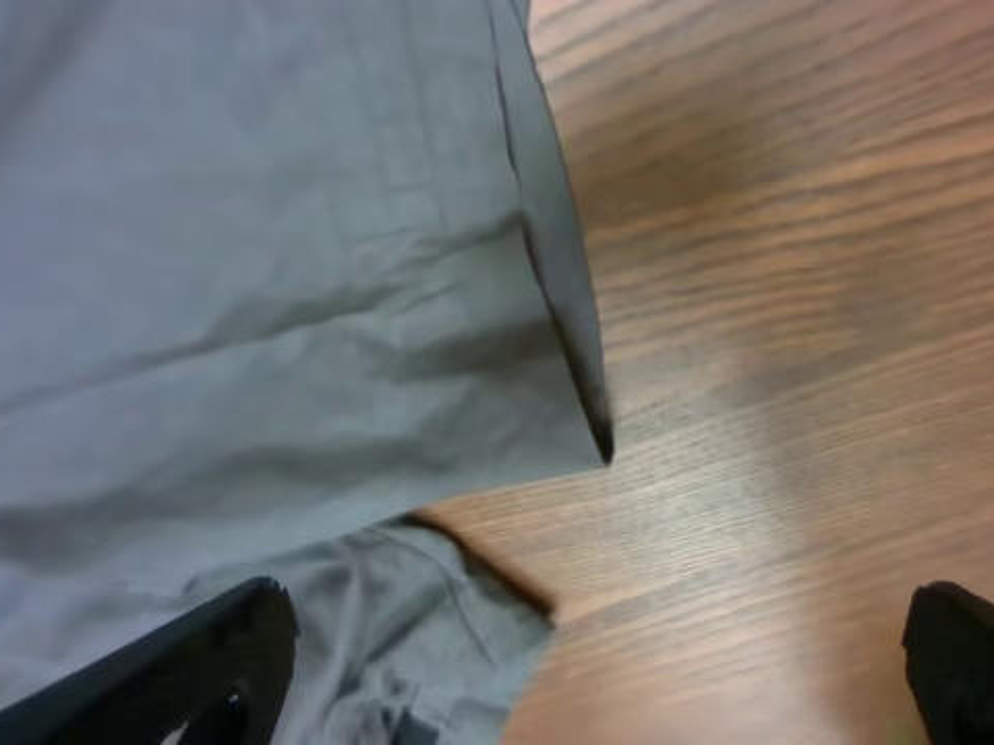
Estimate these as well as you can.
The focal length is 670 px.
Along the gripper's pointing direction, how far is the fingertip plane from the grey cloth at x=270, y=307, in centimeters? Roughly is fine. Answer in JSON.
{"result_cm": 18}
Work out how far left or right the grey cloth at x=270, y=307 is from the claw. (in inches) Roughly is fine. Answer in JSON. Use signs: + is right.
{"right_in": -5}
